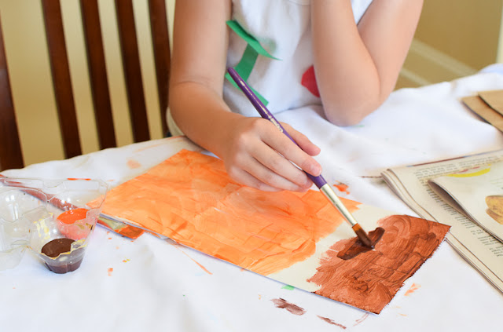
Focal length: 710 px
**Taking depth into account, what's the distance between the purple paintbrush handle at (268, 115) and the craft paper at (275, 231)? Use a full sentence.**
distance from the purple paintbrush handle at (268, 115) to the craft paper at (275, 231) is roughly 10.6 cm

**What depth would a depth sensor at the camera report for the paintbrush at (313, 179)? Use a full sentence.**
Relative to the camera, the paintbrush at (313, 179) sits at a depth of 56.6 cm.

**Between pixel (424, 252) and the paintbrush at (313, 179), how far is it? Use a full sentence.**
The vector from the paintbrush at (313, 179) to pixel (424, 252) has a length of 10.3 cm.

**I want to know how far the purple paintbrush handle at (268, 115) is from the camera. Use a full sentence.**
Measured from the camera, the purple paintbrush handle at (268, 115) is 60.2 cm away.

